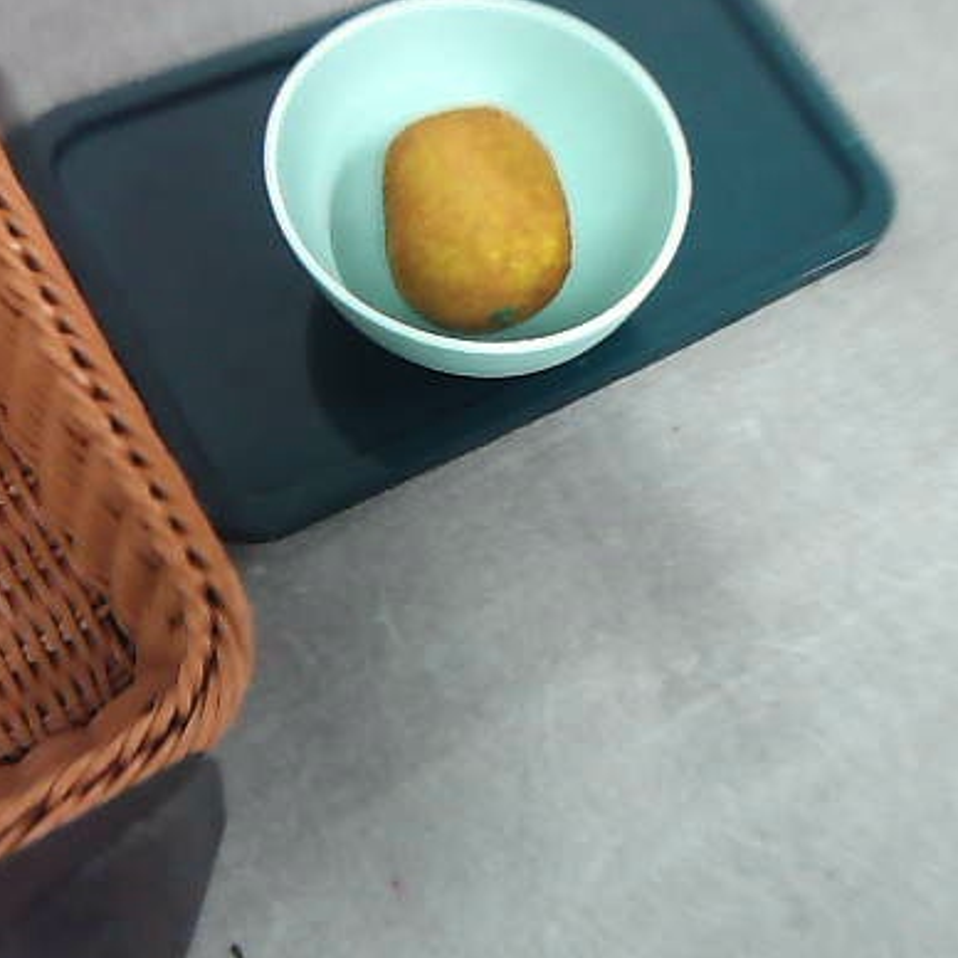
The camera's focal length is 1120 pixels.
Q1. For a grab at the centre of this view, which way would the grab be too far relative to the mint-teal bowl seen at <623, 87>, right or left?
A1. left

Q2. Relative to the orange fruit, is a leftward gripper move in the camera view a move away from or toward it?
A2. toward

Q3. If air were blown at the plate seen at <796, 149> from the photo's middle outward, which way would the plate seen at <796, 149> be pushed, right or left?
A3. right

